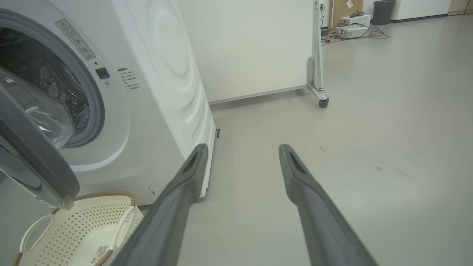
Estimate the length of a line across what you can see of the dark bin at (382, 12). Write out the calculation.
Real span: about 23.5 cm
Edges: (373, 11), (391, 13)
Span in pixels = sqrt((391 - 373)^2 + (13 - 11)^2) = 18 px
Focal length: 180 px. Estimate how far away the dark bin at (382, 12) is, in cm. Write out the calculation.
Distance from the camera = focal length * real span / span in pixels = 180 * 23.5 / 18 = 235.0 cm
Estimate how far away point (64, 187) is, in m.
0.316
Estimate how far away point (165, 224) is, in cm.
6.7
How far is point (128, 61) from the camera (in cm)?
37.1
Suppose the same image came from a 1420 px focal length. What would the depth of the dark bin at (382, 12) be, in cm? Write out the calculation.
Distance from the camera = focal length * real span / span in pixels = 1420 * 23.5 / 18 = 1853.9 cm
